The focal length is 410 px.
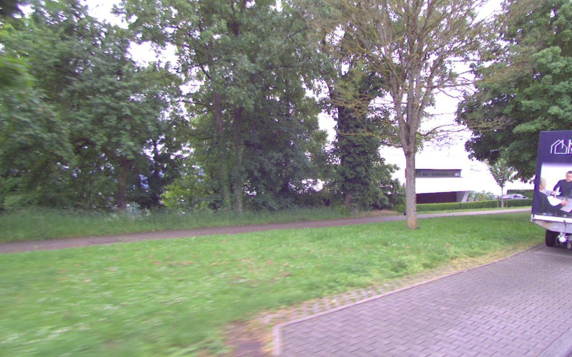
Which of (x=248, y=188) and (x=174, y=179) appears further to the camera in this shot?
(x=174, y=179)

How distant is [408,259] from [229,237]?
5712 mm

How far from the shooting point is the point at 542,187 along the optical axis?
9904 millimetres

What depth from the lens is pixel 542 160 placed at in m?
9.91

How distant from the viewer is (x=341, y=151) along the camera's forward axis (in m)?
24.4

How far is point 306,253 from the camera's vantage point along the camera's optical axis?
7956mm

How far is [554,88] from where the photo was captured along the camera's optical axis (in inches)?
633

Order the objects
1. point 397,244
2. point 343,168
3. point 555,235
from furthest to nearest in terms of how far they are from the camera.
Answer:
point 343,168 > point 555,235 > point 397,244

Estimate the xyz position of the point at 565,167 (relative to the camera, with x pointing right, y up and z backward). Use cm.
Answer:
(656, 25, -961)

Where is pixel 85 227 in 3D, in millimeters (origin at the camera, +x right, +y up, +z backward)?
(-6714, -1575, -13727)

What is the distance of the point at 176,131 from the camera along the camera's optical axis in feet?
87.9

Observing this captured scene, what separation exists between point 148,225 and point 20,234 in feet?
12.9

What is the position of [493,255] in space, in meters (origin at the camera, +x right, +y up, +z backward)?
(4.58, -1.64, -8.97)

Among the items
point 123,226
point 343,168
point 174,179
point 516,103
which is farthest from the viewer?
point 174,179

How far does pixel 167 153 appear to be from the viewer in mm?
28173

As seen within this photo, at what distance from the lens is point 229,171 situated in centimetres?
1935

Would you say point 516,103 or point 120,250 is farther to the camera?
point 516,103

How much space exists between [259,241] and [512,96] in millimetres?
13818

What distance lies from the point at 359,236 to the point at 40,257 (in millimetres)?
7100

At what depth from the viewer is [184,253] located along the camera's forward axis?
8361mm

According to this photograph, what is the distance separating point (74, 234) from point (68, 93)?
18.7 ft

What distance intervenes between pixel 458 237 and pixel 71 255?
9288 mm

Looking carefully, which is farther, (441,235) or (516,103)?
(516,103)
